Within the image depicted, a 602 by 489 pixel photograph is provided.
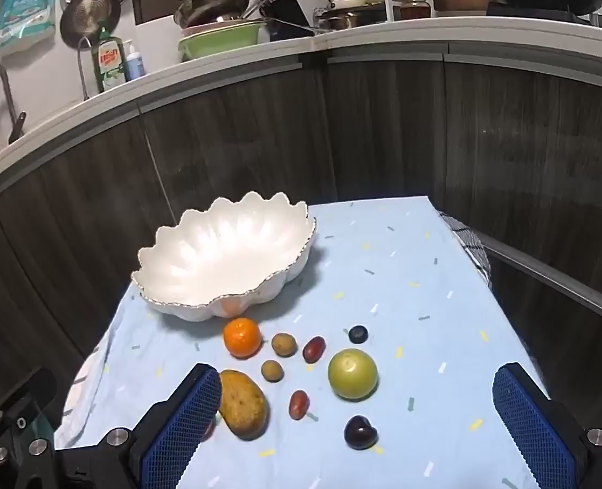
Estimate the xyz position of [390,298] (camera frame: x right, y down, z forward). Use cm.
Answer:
(11.0, 6.7, 39.6)

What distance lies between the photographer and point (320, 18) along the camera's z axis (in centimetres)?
111.5

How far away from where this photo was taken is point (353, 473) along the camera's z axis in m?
0.226

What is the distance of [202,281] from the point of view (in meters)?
0.504

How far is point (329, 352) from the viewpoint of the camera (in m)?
0.350

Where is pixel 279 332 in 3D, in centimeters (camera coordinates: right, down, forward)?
(-2.8, 10.6, 39.2)

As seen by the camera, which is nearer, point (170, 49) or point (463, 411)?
point (463, 411)

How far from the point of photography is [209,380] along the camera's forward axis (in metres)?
0.100

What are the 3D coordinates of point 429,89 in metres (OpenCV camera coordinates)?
(0.215, -0.278, 0.507)

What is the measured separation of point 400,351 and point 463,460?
0.456 feet

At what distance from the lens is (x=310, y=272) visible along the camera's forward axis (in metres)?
0.479

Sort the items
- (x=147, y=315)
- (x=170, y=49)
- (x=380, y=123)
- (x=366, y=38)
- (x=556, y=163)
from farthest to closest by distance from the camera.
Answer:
(x=170, y=49) > (x=380, y=123) > (x=366, y=38) > (x=147, y=315) > (x=556, y=163)

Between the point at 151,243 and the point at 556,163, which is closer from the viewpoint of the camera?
the point at 556,163

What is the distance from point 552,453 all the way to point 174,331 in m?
0.449

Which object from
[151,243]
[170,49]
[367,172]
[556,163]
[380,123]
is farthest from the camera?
[170,49]

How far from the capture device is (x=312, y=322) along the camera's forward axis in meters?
0.395

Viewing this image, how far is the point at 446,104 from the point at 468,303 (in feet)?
1.135

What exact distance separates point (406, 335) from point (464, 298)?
0.301 feet

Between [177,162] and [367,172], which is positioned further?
[367,172]

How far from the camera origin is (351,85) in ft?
2.257

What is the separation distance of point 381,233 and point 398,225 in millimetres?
35

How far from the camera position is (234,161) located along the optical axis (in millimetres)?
755

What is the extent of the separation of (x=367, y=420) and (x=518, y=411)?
0.678 feet
